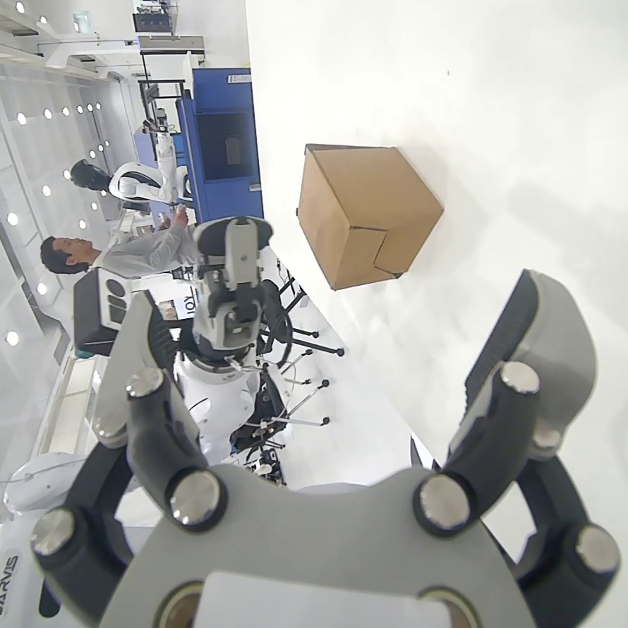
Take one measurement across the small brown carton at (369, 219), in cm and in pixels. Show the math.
Real size: about 11.7 cm
Opposite edges: (367, 284), (372, 147)
Size in the image = sqrt((372 - 367)^2 + (284 - 147)^2) = 137 px
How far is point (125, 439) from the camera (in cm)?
7.8
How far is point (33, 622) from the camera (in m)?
0.33
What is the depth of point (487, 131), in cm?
21.3
